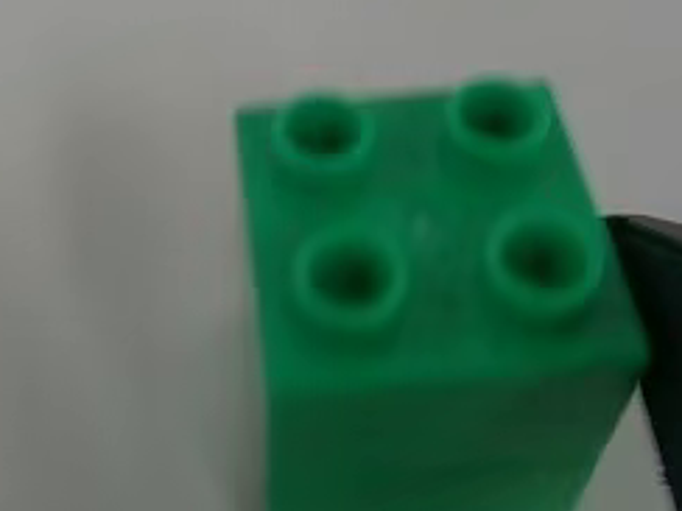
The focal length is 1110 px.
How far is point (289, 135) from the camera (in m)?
0.106
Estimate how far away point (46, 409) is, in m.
0.133
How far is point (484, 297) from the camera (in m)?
0.093
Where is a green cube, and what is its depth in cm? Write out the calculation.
Pixel: (429, 311)
Opposite edges: (259, 326), (629, 297)
Size in pixels = √((629 - 259)² + (326 - 297)²) = 371 px
Real size ≈ 3.1 cm
Depth = focal length × real size / size in pixels = 1110 × 3.1 / 371 = 9.3 cm
